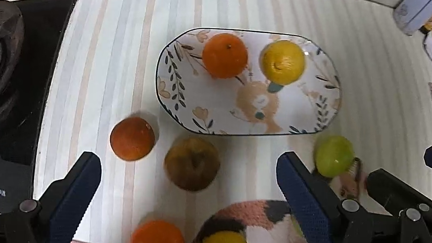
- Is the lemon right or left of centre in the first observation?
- Right
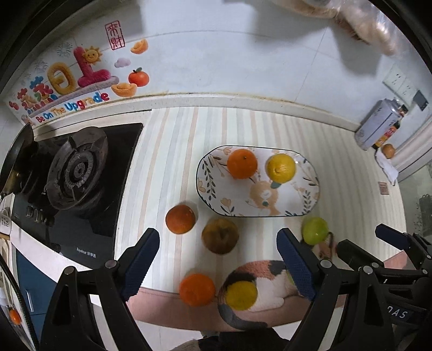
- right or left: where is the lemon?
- Right
